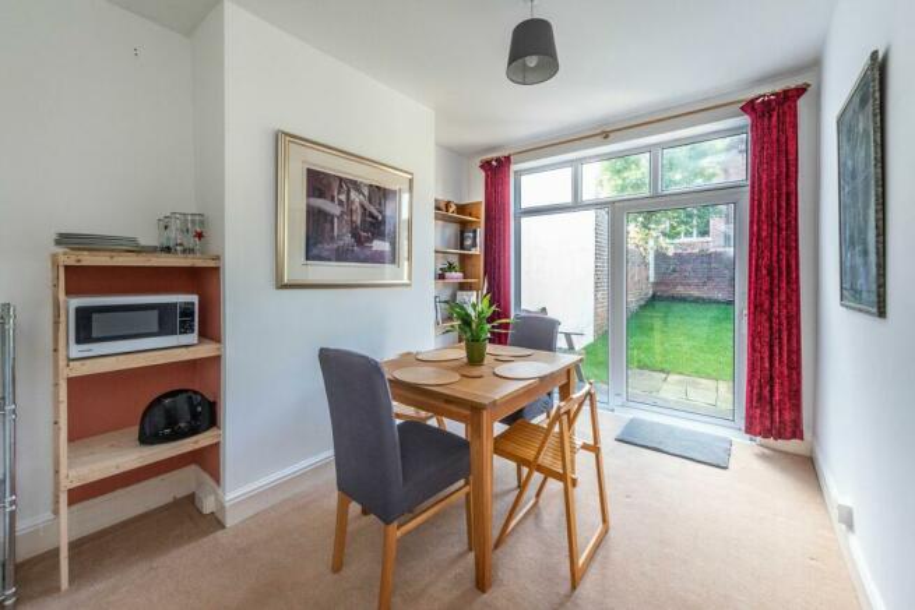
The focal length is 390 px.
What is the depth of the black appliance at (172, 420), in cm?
187.5
